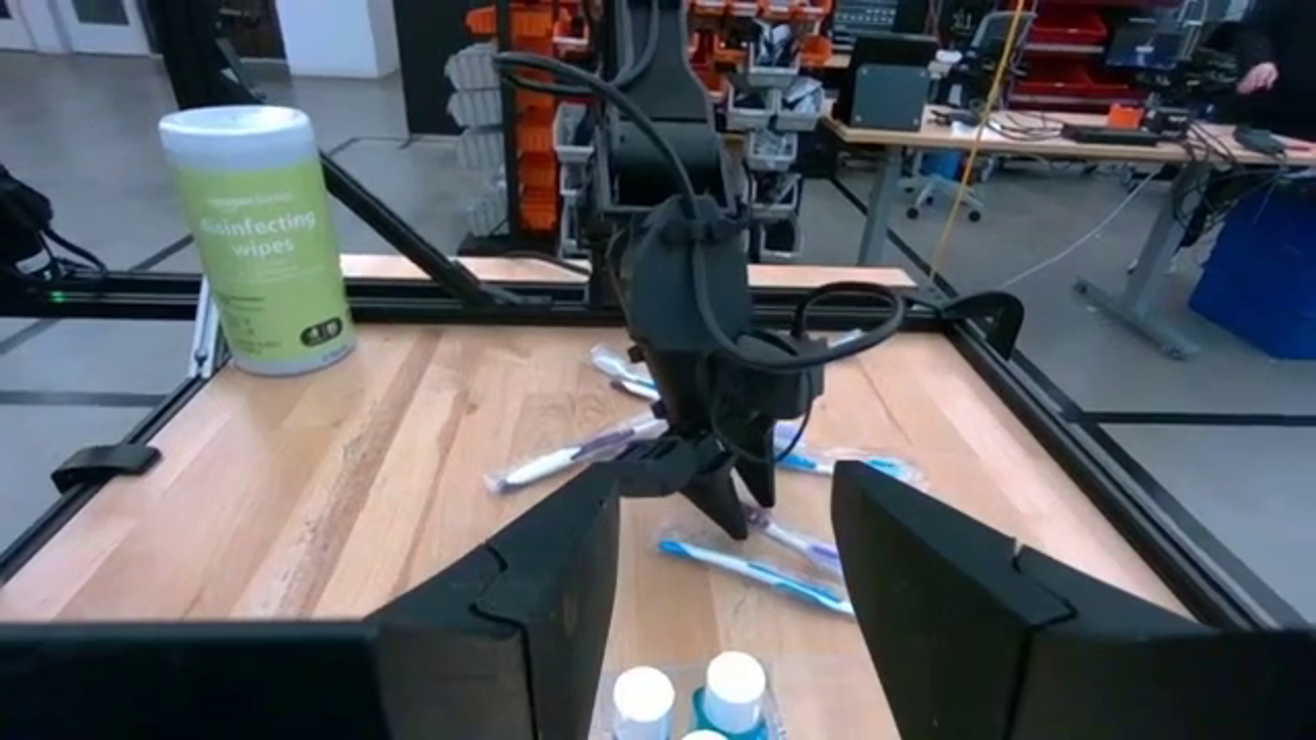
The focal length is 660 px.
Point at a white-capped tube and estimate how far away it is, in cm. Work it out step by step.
Position in the image: (642, 689)
Opposite edges: (613, 703), (673, 703)
Apparent size = 673 - 613 = 60 px
Physical size ~ 2.2 cm
Depth = focal length * physical size / apparent size = 660 * 2.2 / 60 = 24.2 cm
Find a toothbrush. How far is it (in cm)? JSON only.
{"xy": [755, 572], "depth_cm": 41.7}
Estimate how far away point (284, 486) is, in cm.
46.6
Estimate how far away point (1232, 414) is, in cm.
214.9
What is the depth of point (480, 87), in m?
2.45
